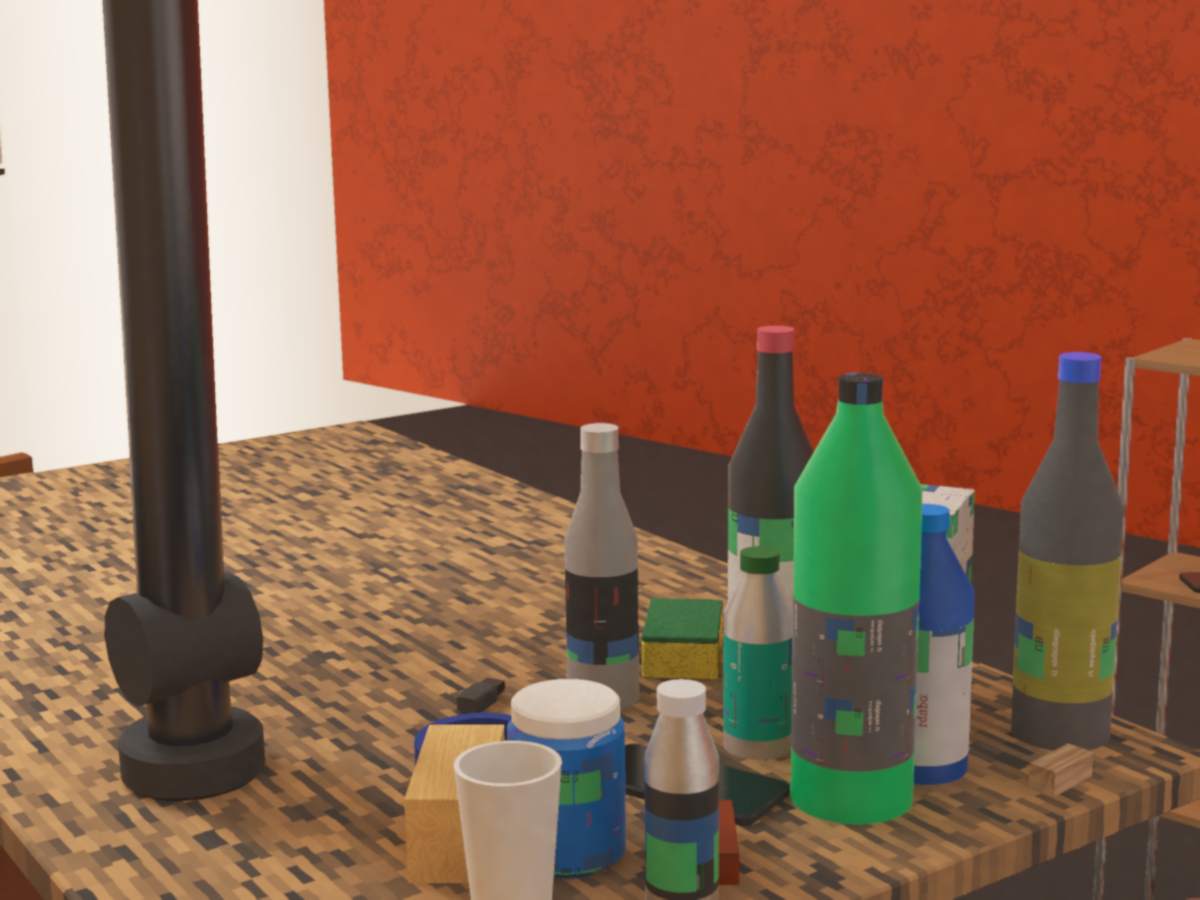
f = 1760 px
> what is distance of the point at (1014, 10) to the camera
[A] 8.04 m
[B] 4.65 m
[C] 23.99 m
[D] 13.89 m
[B] 4.65 m
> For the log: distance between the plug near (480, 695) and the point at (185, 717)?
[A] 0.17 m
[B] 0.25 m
[B] 0.25 m
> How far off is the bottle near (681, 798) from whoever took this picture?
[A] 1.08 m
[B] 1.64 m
[A] 1.08 m
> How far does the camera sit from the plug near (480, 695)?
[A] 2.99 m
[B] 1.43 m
[B] 1.43 m
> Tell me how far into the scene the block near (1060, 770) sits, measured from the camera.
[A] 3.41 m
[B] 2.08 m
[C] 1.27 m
[C] 1.27 m
